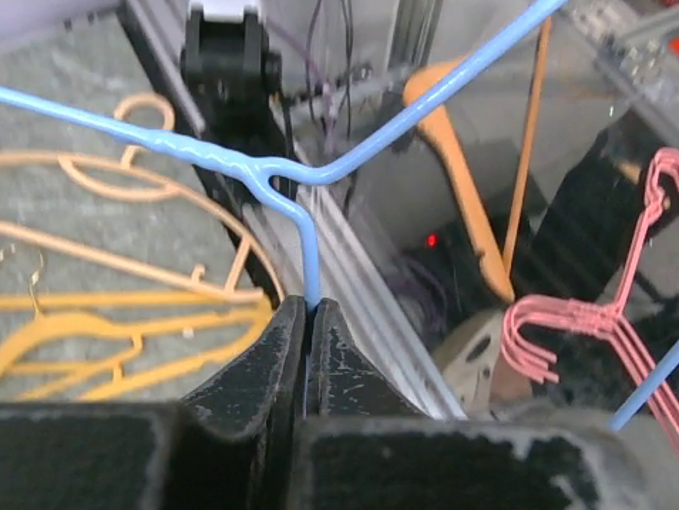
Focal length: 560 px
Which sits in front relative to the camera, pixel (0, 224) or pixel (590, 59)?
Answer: Pixel (0, 224)
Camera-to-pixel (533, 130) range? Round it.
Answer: Approx. 63 centimeters
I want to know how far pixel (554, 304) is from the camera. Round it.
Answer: Approx. 52 centimeters
